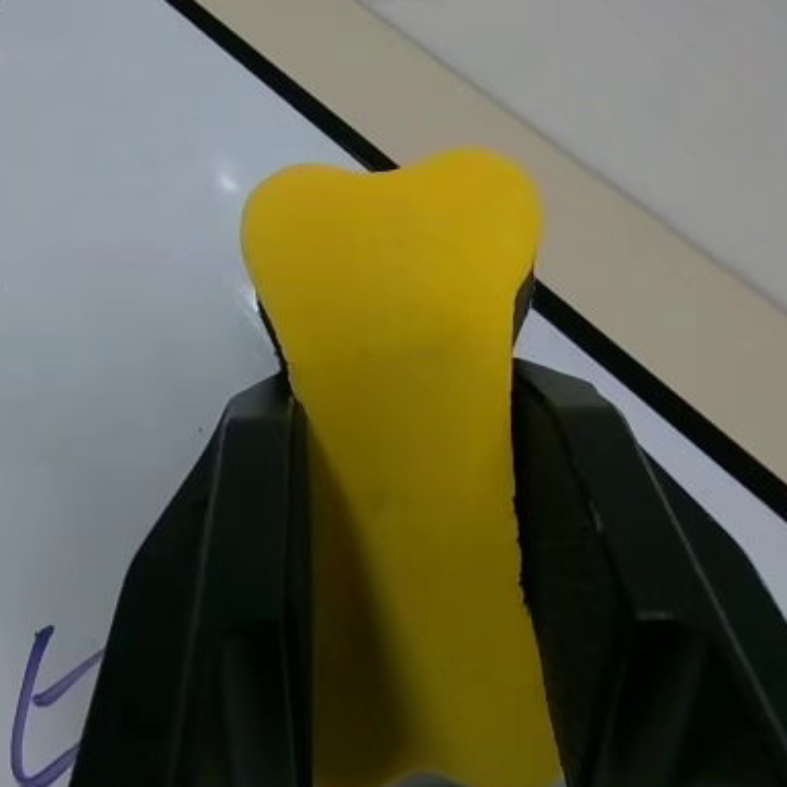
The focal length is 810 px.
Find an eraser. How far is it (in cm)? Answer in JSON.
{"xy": [401, 450], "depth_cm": 8.3}
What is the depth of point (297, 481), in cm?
7.8
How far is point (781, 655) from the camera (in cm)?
6.1
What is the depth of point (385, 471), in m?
0.083
